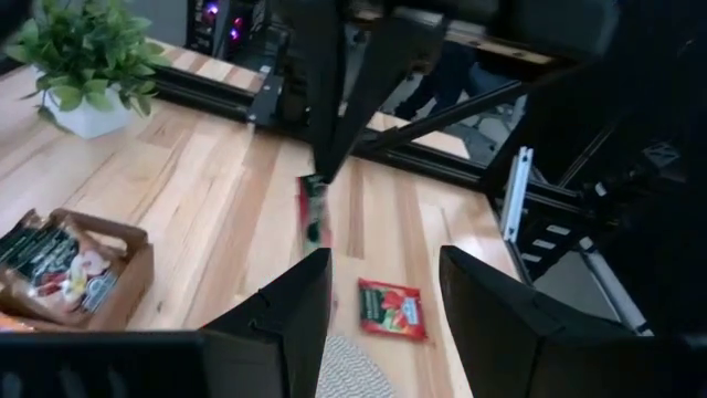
The gripper should point straight at the red strawberry sachet at x=391, y=309. How far must it move in each in-plane direction, in cm? Positive means left and up. (-2.7, -18.1)
remaining TCP advance to the red strawberry sachet at x=391, y=309, in cm? 22.3
